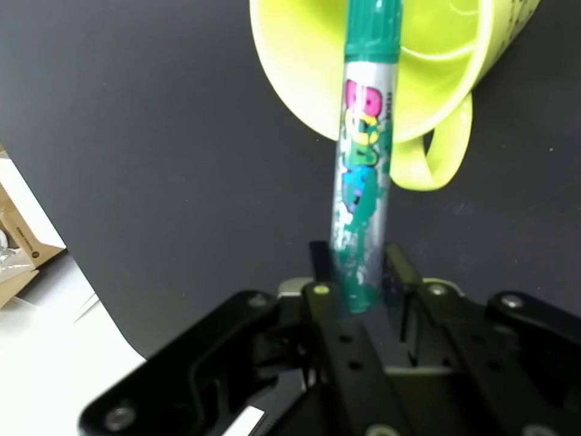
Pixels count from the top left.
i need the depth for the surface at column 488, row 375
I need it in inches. 3 in or so.
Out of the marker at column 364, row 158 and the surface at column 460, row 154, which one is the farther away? The surface at column 460, row 154 is farther.
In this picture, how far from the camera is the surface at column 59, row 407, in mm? That's 1466 mm.
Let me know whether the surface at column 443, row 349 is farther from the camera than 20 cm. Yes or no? No.
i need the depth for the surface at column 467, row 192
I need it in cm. Somewhere near 27 cm.
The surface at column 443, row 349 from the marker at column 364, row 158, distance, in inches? About 3 in apart.
